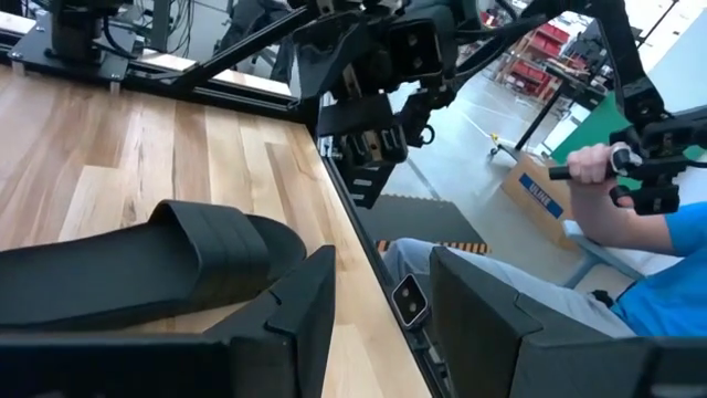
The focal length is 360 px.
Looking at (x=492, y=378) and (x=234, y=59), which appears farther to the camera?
(x=234, y=59)

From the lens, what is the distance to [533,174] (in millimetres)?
3063

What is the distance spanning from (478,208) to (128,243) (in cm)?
278.5

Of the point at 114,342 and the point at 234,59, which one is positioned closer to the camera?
the point at 114,342

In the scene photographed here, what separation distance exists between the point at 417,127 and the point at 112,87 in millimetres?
564

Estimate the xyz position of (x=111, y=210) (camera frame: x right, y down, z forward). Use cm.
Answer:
(-25.2, 0.8, 36.6)

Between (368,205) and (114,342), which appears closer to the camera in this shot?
(114,342)

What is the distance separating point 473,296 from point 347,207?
18.35 inches

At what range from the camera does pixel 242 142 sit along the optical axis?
56.5 cm

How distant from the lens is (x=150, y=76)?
56.3 cm

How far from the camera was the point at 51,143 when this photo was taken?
406 millimetres

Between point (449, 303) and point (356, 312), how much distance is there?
317mm

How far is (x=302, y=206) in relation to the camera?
499 mm

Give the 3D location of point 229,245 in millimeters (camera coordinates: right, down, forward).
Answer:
(-110, 38, 309)

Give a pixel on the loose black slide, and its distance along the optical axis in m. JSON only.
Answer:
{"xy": [145, 265], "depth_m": 0.298}

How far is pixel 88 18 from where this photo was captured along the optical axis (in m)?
0.49

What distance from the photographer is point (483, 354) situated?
0.07 m

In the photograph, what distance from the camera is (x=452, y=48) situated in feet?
0.99
